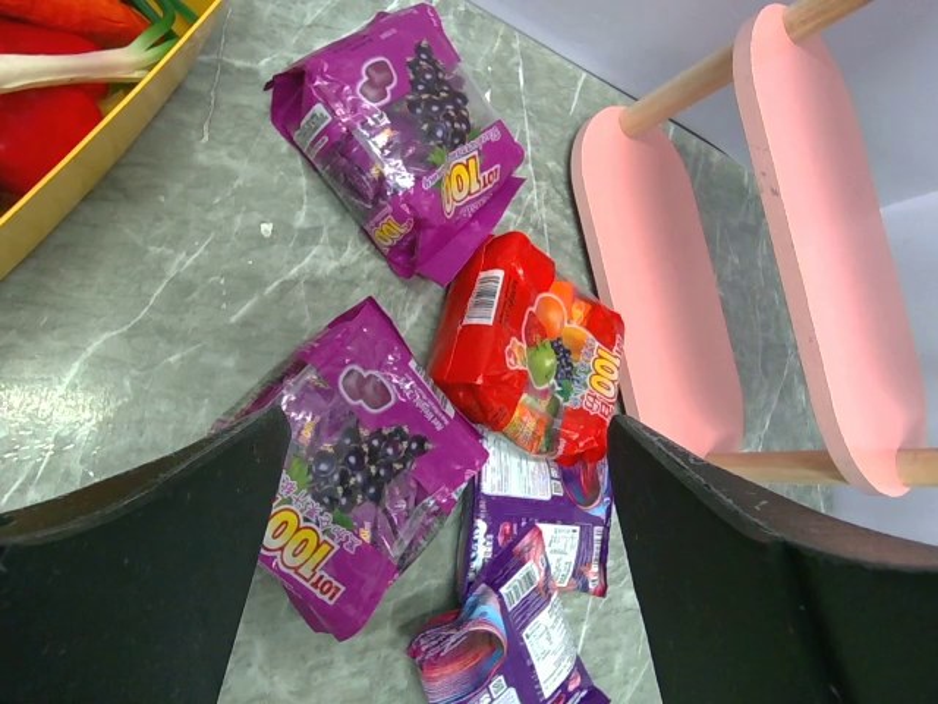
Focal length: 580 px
**Question:** If the robot picked up the red candy bag at (525, 358), which horizontal direction would it need to carry it to reach the purple bag at (383, 110)?
**Answer:** left

**Question:** which way does the purple bag at (383, 110) move in the image to get to the red candy bag at (525, 358), up or down?
**Answer:** down

